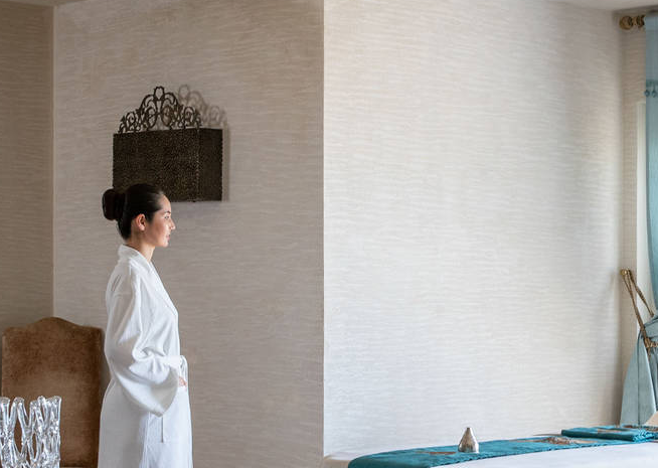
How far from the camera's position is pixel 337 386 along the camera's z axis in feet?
17.5

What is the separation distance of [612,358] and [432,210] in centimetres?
130

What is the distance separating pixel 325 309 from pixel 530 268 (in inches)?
45.7

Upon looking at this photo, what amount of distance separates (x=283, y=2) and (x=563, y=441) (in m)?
1.94

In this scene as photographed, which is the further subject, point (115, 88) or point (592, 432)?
point (115, 88)

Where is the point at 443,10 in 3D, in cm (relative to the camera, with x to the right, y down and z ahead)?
(45, -88, 577)

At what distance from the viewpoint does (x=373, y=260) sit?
5.49 meters

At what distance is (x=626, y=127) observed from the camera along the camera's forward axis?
6.55 m

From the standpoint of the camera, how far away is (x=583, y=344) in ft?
20.7

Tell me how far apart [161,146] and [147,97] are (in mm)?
300

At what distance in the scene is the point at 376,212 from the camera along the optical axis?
5.51 meters

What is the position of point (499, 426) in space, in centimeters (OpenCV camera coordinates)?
(70, 79, 594)

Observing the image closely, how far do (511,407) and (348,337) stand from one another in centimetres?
97

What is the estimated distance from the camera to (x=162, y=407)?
4.62m

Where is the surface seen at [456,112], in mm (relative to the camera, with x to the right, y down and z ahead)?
(506, -483, 5801)

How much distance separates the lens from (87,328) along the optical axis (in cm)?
625

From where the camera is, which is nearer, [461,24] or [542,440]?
[542,440]

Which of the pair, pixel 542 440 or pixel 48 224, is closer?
pixel 542 440

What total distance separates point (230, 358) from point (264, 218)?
0.56 meters

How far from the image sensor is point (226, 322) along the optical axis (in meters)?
5.68

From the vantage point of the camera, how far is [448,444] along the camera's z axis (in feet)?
18.1
